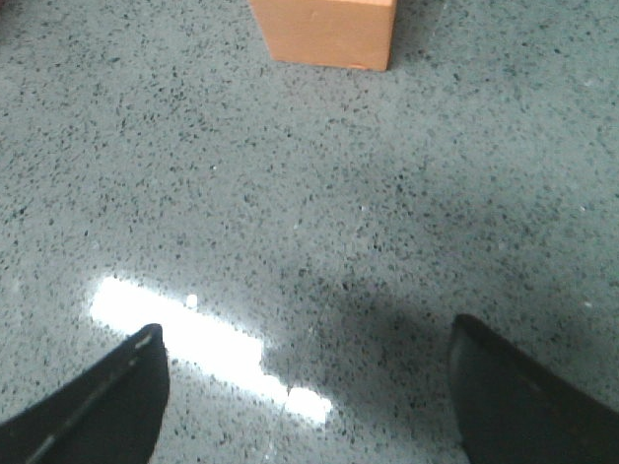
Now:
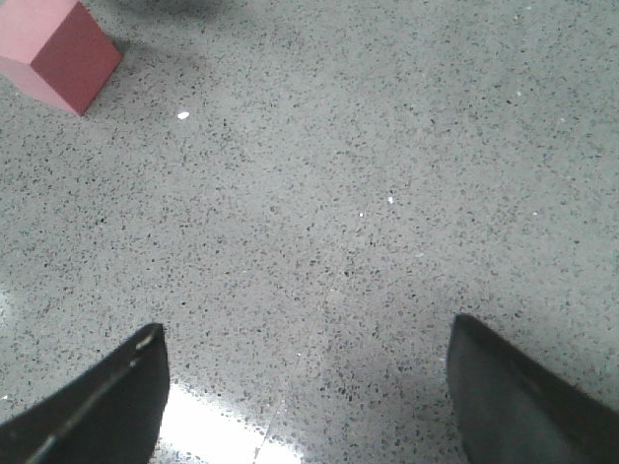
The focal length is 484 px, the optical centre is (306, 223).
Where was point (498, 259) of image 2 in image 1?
[536, 271]
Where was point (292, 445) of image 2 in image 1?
out of view
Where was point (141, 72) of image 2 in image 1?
out of view
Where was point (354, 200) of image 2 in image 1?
[353, 189]
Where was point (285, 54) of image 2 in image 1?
out of view
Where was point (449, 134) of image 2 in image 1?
[479, 96]
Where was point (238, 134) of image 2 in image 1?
[194, 91]
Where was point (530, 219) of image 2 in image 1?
[578, 217]
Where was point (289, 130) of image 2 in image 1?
[263, 86]
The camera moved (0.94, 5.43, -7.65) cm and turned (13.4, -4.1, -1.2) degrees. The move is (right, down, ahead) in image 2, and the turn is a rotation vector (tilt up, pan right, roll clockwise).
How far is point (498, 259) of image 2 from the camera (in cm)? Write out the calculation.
Same point in image 1: (536, 271)
Lens distortion: small
With the camera's turn undone = (536, 271) rotated by (-13.4, 4.1, 1.2) degrees = (592, 400)
Parallax in y = 400 - 259 = 141 px
Pixels from centre = 400 - 223 = 177 px
Depth = (focal length * move down - pixels from centre * move ahead) / parallax = (484 * 5.43 - 177 * (-7.65)) / 141 = (2628.12 - (-1354.05)) / 141 = 3982.17 / 141 = 28.2 cm
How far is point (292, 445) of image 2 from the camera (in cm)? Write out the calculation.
Same point in image 1: out of view, so can't triangulate
Depth by eye: about 26.2 cm
